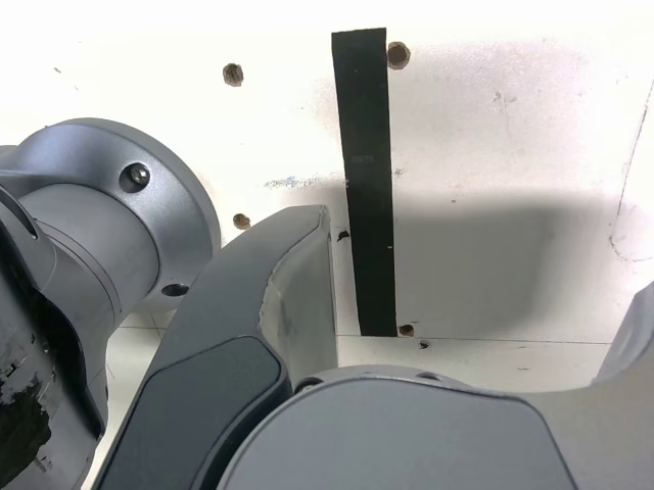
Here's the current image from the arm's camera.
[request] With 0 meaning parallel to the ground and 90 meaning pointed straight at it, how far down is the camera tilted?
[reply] 57°
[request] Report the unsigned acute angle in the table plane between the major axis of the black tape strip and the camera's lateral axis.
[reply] 83°
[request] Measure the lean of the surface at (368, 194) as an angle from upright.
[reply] 90°
